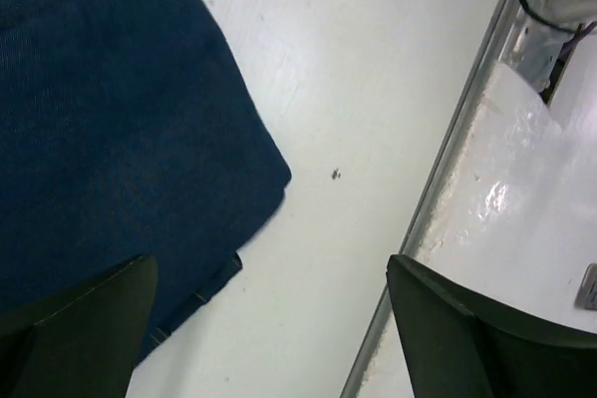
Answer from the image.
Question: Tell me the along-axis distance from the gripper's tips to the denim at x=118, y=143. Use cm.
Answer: The along-axis distance from the fingertips to the denim at x=118, y=143 works out to 11.2 centimeters.

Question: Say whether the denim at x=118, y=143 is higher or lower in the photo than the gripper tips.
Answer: The denim at x=118, y=143 is higher in the photo.

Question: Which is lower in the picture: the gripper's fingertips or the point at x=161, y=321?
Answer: In the picture, the point at x=161, y=321 appears lower than the gripper's fingertips.

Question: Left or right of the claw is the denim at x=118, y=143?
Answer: For alignment with the denim at x=118, y=143, the direction of travel is left.

